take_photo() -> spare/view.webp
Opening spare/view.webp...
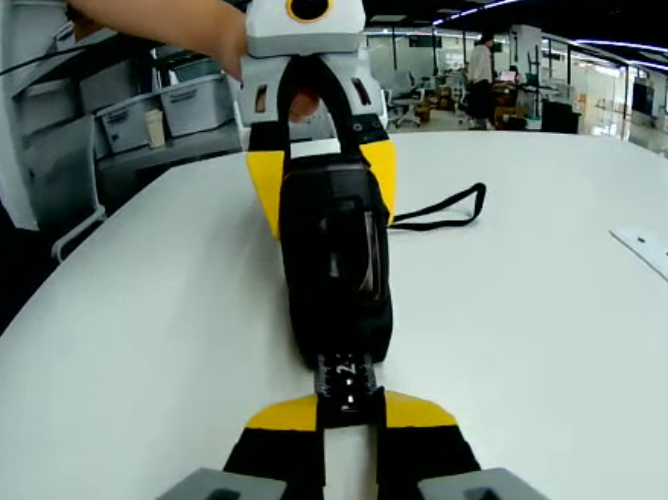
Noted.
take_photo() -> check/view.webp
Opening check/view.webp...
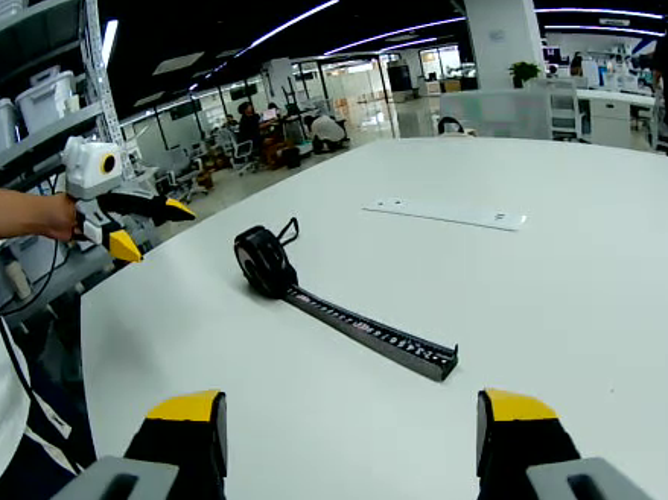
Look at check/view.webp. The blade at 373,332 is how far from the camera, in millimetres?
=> 303
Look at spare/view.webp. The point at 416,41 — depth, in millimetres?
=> 4760
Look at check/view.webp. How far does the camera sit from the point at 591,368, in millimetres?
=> 192
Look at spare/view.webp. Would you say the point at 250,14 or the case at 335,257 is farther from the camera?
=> point at 250,14
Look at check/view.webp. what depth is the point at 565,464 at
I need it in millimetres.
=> 48
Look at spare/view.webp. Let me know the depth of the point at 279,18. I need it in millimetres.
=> 157
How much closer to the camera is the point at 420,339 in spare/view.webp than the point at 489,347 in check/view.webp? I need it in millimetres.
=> 102
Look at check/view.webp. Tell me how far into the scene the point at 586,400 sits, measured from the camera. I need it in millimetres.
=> 171
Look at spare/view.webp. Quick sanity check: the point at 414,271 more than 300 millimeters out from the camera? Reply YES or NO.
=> NO
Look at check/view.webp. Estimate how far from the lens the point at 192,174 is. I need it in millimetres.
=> 4378
